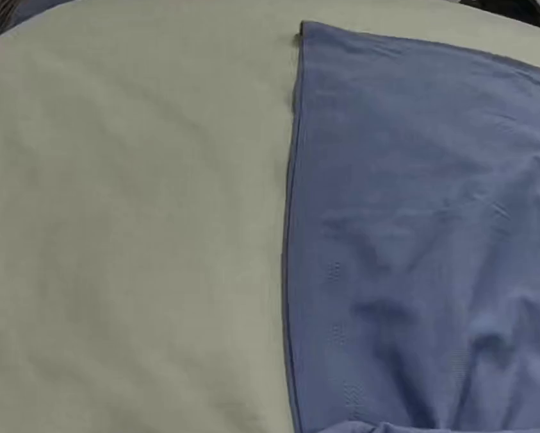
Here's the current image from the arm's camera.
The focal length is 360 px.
Input: Estimate how far from the lens the point at (9, 256) is.
Output: 16.4 centimeters.
Input: From where the camera is, is the point at (538, 228) the more distant one compared to the point at (166, 389)? Write 1 for yes and 0 for no.
Output: 1
Input: Report the depth value at the point at (313, 95).
Output: 24.9 centimeters.
Input: What is the distance between the camera and the point at (125, 220)?
Output: 17.3 centimeters.
